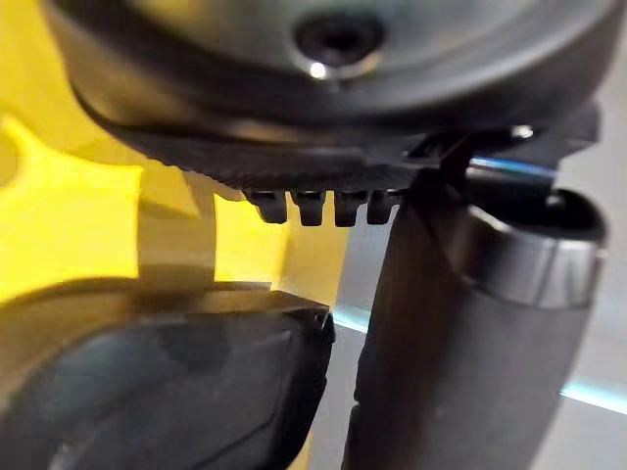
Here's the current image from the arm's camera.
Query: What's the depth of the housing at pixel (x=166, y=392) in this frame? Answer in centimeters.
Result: 10.4cm
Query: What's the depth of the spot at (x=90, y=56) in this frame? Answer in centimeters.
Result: 3.9cm
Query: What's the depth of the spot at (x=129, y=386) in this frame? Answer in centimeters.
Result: 9.2cm
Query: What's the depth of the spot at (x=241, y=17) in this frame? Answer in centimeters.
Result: 4.2cm
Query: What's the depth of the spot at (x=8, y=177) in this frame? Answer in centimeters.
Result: 7.9cm
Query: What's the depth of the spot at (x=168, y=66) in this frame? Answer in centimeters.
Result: 3.8cm
